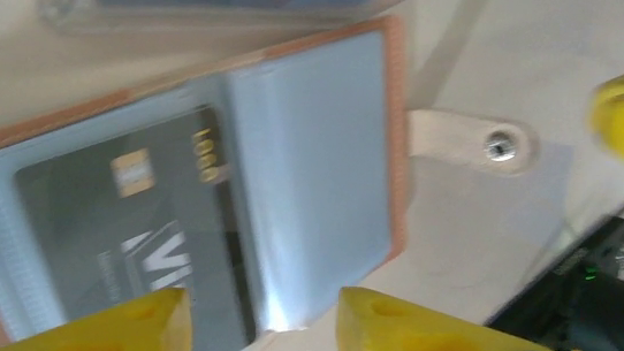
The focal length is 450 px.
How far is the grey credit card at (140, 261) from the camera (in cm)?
12.3
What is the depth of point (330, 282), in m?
0.17
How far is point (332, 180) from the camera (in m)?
0.16
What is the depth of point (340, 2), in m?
0.16
